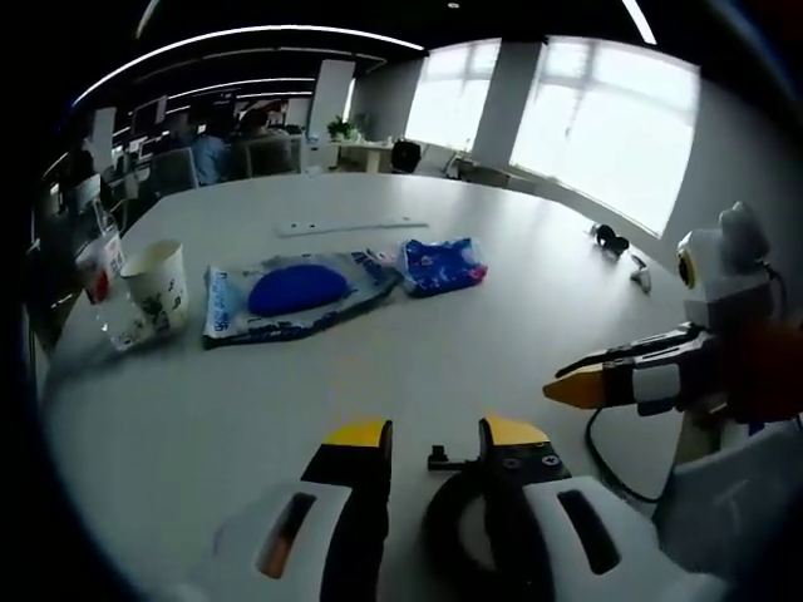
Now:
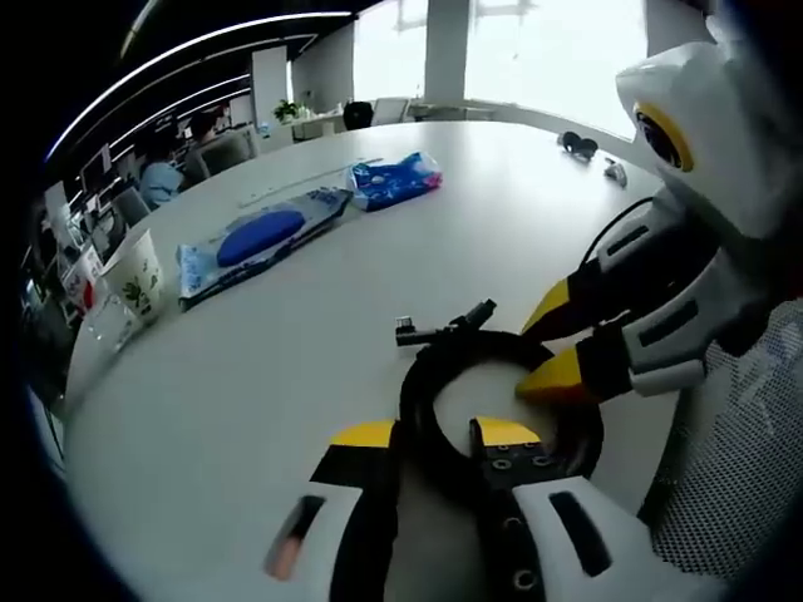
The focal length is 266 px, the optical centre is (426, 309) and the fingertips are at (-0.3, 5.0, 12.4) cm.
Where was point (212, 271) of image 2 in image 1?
[242, 314]
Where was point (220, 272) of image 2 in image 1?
[251, 321]
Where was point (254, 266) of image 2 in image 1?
[289, 329]
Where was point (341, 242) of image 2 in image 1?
[383, 326]
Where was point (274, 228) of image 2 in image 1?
[315, 288]
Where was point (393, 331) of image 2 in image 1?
[426, 457]
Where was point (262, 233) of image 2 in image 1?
[302, 290]
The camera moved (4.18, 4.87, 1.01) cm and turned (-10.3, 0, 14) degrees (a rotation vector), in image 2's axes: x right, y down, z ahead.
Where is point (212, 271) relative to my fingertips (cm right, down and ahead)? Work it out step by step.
Same point in image 1: (242, 314)
Lens distortion: too large to triangulate
Depth by eye ≈ 20.6 cm
Right of the camera ≈ -22.0 cm
Down from the camera ≈ -3.9 cm
Offset = (right, down, depth) - fingertips = (-22.0, -3.9, 20.6) - (-0.3, 5.0, 12.4) = (-21.7, -8.9, 8.2) cm
Would closing now pinch that exact spot? no
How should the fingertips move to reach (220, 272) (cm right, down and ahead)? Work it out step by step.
Same point in image 1: (251, 321)
Lens distortion: too large to triangulate
Depth by eye ≈ 20.4 cm
Right of the camera ≈ -20.5 cm
Down from the camera ≈ -3.6 cm
Offset = (right, down, depth) - fingertips = (-20.5, -3.6, 20.4) - (-0.3, 5.0, 12.4) = (-20.2, -8.6, 8.0) cm
Would closing now pinch that exact spot? no
